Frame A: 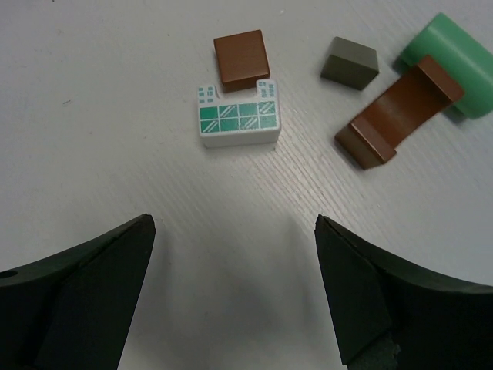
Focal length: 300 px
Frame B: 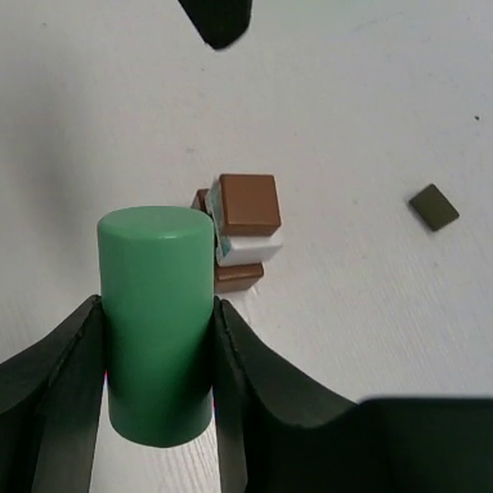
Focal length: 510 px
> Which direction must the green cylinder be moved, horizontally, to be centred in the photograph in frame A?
left
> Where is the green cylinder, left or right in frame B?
left
